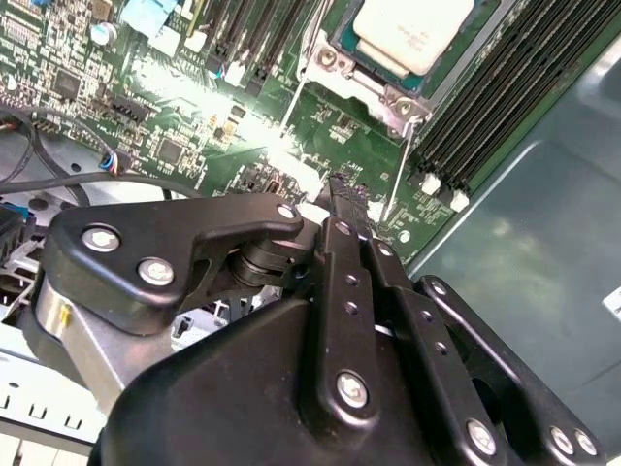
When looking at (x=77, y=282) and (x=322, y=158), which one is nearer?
(x=77, y=282)

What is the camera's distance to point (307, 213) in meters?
0.139

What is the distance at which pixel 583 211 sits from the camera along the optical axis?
0.159m

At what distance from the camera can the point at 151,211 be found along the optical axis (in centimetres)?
8.5

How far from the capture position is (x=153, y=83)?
194 millimetres

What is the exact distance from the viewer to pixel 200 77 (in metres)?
0.192

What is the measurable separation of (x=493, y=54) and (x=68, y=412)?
0.287m

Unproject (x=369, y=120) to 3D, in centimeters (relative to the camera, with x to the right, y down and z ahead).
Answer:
(3.2, -5.8, 20.4)

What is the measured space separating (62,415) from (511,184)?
27.3 cm

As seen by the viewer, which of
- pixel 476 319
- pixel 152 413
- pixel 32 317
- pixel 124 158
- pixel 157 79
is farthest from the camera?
pixel 124 158

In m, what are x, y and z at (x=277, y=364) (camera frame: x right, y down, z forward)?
(-0.005, 0.024, 0.069)

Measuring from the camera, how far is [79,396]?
20.0 centimetres

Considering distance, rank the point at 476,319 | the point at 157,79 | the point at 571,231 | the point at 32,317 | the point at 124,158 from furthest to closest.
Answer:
the point at 124,158 > the point at 157,79 > the point at 571,231 > the point at 476,319 > the point at 32,317

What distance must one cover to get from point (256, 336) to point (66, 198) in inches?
9.08

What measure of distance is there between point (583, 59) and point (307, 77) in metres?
0.135

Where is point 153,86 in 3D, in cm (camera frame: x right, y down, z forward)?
(-7.9, -7.4, 19.5)

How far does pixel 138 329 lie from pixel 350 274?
1.98 inches

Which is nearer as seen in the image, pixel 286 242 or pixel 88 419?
pixel 286 242

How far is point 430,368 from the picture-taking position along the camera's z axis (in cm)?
7.6

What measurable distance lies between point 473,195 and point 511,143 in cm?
3.5

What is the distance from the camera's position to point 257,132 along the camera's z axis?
0.682 feet

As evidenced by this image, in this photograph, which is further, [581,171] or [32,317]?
[581,171]

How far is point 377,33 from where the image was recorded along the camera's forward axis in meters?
0.174
